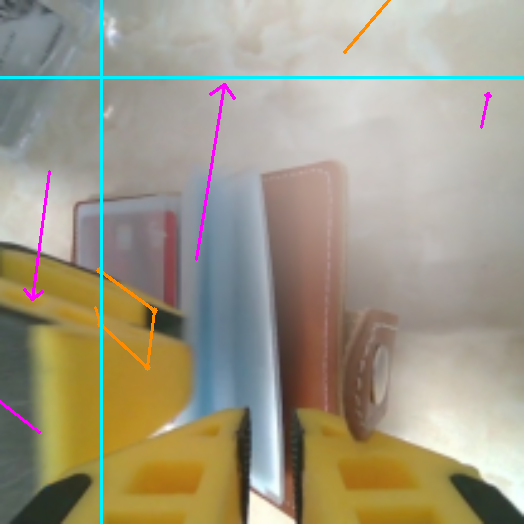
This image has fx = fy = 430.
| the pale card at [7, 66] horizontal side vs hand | left |
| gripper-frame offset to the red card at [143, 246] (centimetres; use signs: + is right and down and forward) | [-5.2, -0.2, +9.7] |
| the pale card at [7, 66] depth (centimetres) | 22.3 |
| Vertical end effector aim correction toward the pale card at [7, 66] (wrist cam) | up |
